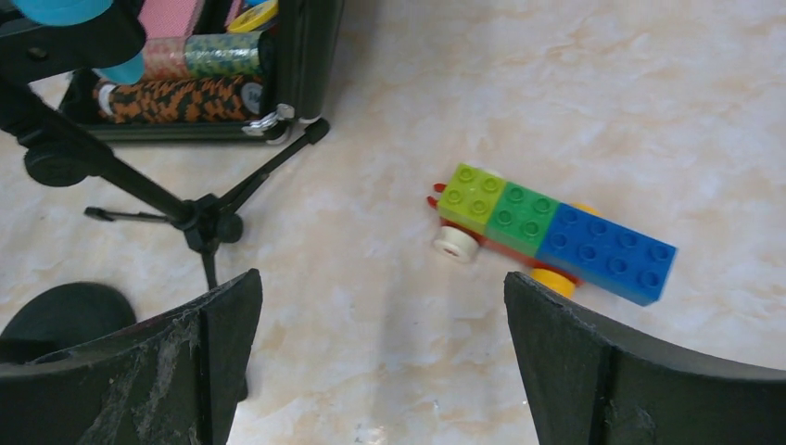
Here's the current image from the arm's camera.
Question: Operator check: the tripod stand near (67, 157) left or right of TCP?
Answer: left

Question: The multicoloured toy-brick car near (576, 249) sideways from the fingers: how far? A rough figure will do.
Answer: 11 cm to the right

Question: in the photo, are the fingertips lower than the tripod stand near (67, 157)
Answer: yes

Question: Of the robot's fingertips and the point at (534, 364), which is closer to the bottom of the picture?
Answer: the point at (534, 364)

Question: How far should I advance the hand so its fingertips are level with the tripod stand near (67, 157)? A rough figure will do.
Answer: approx. 5 cm

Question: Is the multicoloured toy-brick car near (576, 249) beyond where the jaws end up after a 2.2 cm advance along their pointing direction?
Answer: yes

